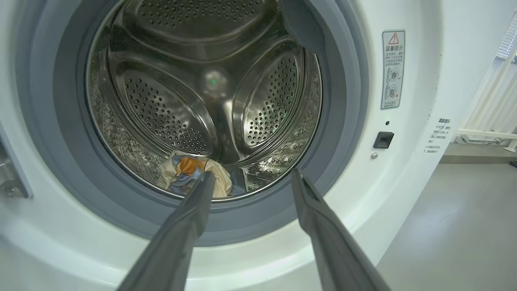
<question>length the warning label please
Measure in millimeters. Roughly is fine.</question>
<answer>74</answer>
